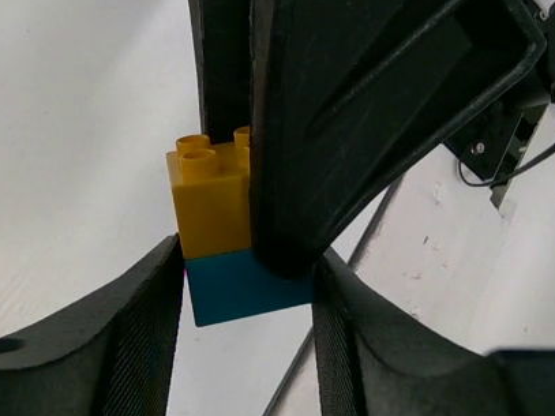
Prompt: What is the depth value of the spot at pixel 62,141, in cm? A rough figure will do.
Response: Roughly 35 centimeters.

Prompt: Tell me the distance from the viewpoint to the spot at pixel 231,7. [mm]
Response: 139 millimeters.

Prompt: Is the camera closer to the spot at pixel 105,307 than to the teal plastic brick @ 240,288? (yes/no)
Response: Yes

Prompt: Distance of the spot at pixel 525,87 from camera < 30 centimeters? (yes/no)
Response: No

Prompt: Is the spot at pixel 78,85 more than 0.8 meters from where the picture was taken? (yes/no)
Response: No

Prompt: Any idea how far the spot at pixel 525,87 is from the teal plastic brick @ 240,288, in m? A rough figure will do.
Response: Just about 0.43 meters.

